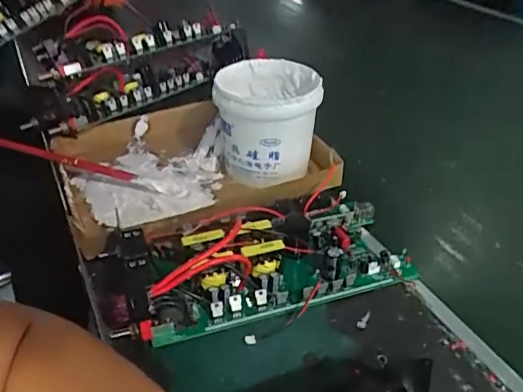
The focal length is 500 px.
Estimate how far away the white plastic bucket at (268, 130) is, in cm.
61.5
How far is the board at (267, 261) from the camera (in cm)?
48.1
